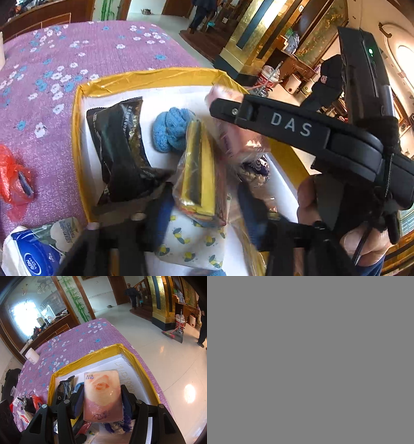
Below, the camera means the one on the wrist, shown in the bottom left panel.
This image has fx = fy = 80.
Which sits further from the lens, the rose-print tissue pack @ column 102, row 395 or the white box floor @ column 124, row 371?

white box floor

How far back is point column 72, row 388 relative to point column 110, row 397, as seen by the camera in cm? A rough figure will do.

10

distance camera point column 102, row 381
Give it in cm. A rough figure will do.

11

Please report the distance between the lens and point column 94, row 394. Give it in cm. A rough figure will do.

10

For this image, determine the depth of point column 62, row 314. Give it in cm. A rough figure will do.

85

